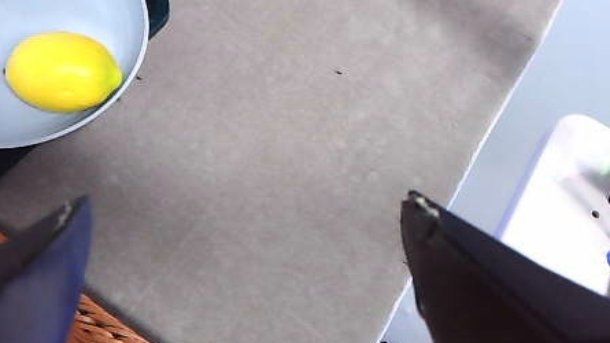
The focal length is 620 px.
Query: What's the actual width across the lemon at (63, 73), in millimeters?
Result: 57 mm
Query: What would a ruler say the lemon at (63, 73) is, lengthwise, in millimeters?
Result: 80 mm
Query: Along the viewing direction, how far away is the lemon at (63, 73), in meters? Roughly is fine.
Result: 0.43 m
